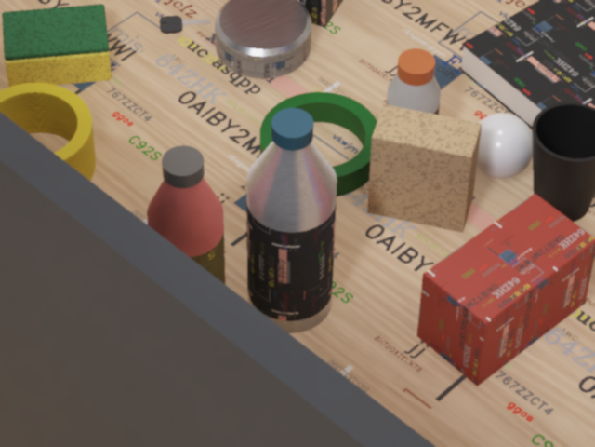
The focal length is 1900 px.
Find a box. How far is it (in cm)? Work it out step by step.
Location: (423, 168)
Endpoints: (371, 158), (474, 178)
Apparent size = √((474 − 371)² + (178 − 158)²) = 105 px
True size ≈ 8.4 cm
Distance from the camera = focal length × true size ÷ apparent size = 1900 × 8.4 ÷ 105 = 152.0 cm
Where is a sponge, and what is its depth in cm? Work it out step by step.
Location: (57, 45)
Endpoints: (52, 7), (59, 83)
Apparent size = √((59 − 52)² + (83 − 7)²) = 76 px
True size ≈ 6.8 cm
Distance from the camera = focal length × true size ÷ apparent size = 1900 × 6.8 ÷ 76 = 170.0 cm
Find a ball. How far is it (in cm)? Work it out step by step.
Location: (504, 146)
Endpoints: (504, 114), (504, 178)
Apparent size = 178 − 114 = 64 px
True size ≈ 5.3 cm
Distance from the camera = focal length × true size ÷ apparent size = 1900 × 5.3 ÷ 64 = 157.3 cm
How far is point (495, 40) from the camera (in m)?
1.66
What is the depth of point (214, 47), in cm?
169.5
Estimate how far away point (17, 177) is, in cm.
86.1
